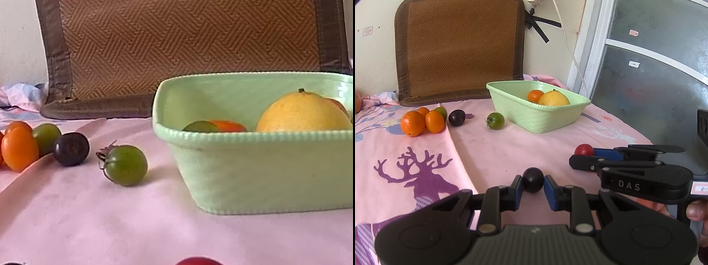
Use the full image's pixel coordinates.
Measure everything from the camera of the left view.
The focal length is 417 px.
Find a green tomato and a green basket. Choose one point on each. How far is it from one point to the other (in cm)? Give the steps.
Green tomato: pixel (127, 163), depth ≈ 27.4 cm
Green basket: pixel (292, 175), depth ≈ 22.1 cm
Gap across the image ≈ 9.9 cm
Depth gap = 27.4 - 22.1 = 5.3 cm
Distance = √(gap across the image² + depth gap²) = √(9.9² + 5.3²) = 11.2 cm
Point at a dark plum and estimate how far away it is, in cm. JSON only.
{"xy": [70, 148], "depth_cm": 31.3}
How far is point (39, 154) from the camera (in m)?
0.317
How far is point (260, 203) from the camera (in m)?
0.235
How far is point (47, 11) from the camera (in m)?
0.505
